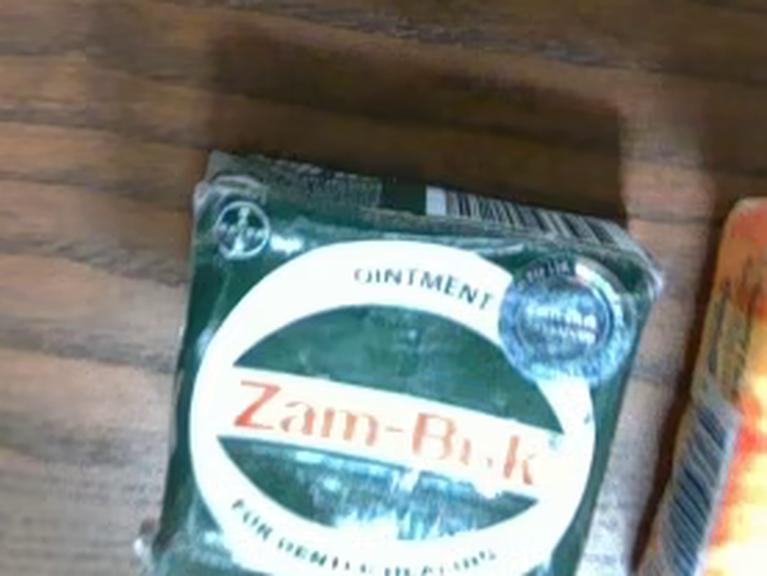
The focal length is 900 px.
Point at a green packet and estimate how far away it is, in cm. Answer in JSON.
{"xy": [416, 317], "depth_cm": 11.8}
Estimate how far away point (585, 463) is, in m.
0.120
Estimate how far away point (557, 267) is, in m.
0.118
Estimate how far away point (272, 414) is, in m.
0.122
